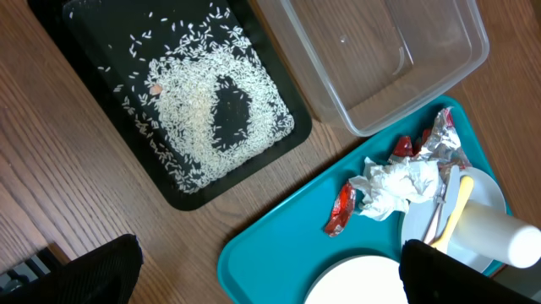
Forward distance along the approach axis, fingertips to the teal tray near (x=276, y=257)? 20.0 cm
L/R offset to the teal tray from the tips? right by 0.8 cm
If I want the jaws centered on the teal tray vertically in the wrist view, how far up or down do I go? down by 21.7 cm
